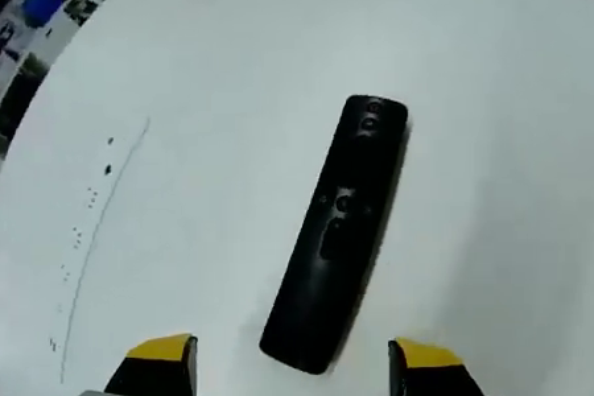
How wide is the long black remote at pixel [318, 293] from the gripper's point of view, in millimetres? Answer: Approximately 39 mm.
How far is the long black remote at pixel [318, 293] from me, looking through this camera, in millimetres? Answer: Approximately 133 mm.
